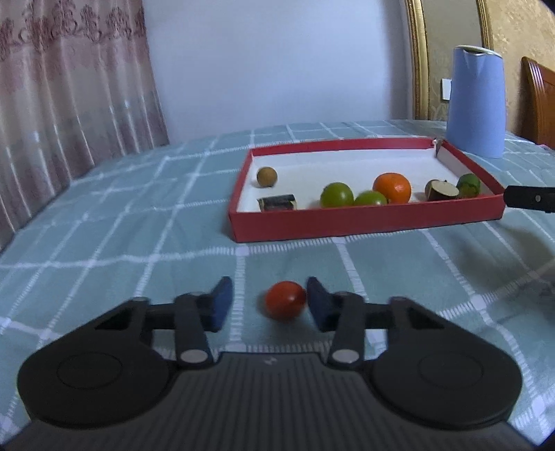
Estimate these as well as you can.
Query: How far does the camera sit from the orange at (x=392, y=187)? I need it in cm.
Result: 24.3 cm.
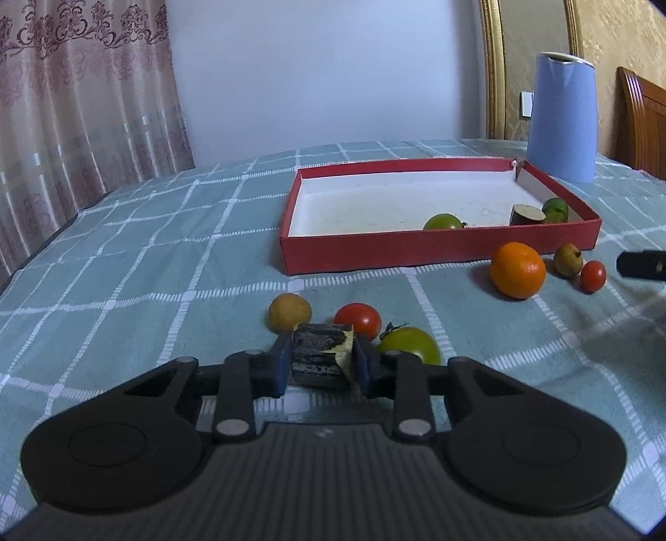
Query: How far does the camera sit from the red tray at (x=437, y=246)? I need it in cm.
Result: 22.8 cm.
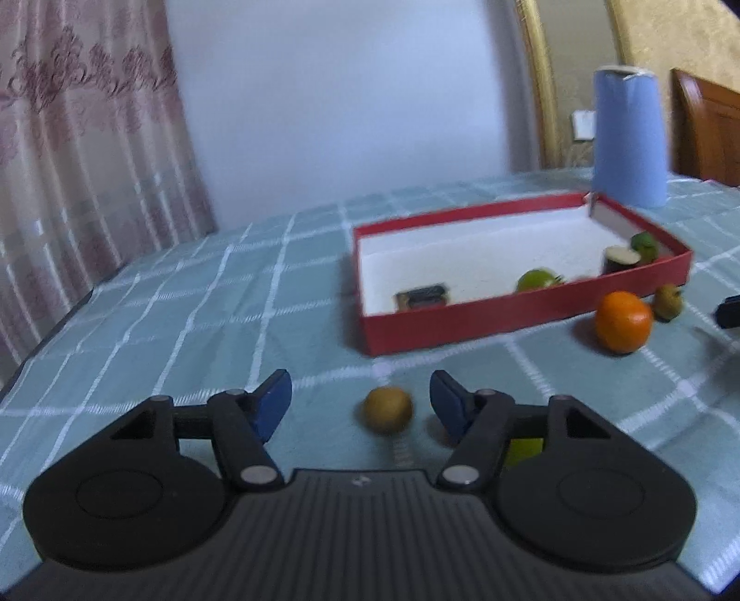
Query: How far does the camera sit from the small brown fruit at (x=387, y=409)? I need it in cm.
Result: 16.8 cm.
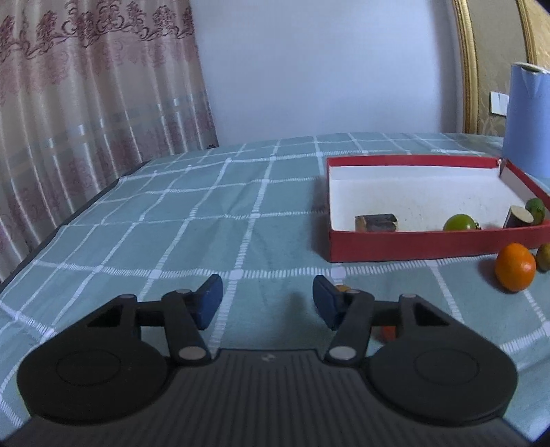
Query: How far does the camera sit from the box at (x=413, y=242)? I need it in cm.
Result: 19.0 cm.
